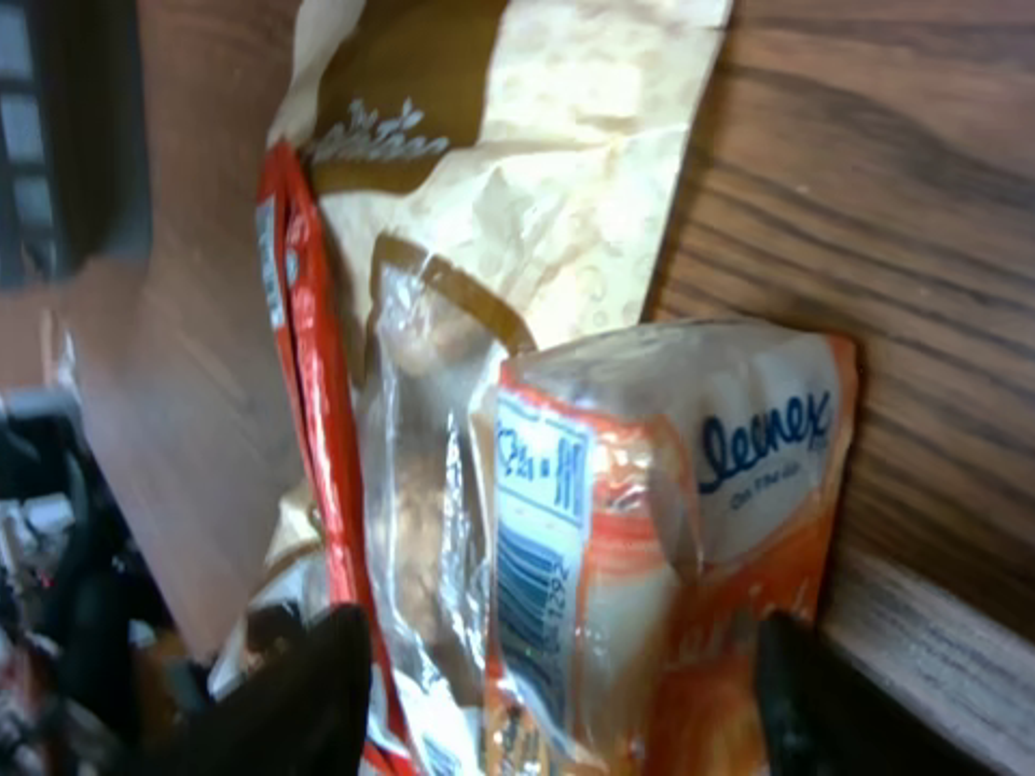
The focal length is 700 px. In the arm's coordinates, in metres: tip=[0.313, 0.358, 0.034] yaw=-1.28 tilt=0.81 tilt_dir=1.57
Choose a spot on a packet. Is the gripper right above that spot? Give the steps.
Packet: at (673, 423)
Where the gripper would land: (568, 642)
Gap right in the picture: about 0.018 m
Gap up in the picture: about 0.035 m
Picture right, in the arm's axes = (cos(yaw), sin(yaw)) = (cos(-1.28), sin(-1.28)) = (0.287, -0.958)
Picture up, in the arm's axes = (-sin(yaw), cos(yaw)) = (0.958, 0.287)
Move = gap right * picture right + gap up * picture up = 0.018 * (0.287, -0.958) + 0.035 * (0.958, 0.287) = (0.039, -0.007) m
Target = tip + move = (0.313, 0.358) + (0.039, -0.007) = (0.352, 0.351) m
Distance to move = sqrt(0.039^2 + (-0.007)^2) = 0.040 m
Lined up (within 0.02 m)? 0.040 >= 0.02, so no
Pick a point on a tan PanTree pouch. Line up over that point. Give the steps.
Tan PanTree pouch: at (486, 117)
Where the gripper would land: (568, 642)
Gap right in the picture: about -0.046 m
Gap up in the picture: about 0.075 m
Picture right, in the arm's axes = (cos(yaw), sin(yaw)) = (cos(-1.28), sin(-1.28)) = (0.287, -0.958)
Picture up, in the arm's axes = (-sin(yaw), cos(yaw)) = (0.958, 0.287)
Move = gap right * picture right + gap up * picture up = -0.046 * (0.287, -0.958) + 0.075 * (0.958, 0.287) = (0.059, 0.066) m
Target = tip + move = (0.313, 0.358) + (0.059, 0.066) = (0.372, 0.424) m
Distance to move = sqrt(0.059^2 + 0.066^2) = 0.089 m
Lined up before moving (within 0.02 m)? 0.089 >= 0.02, so no
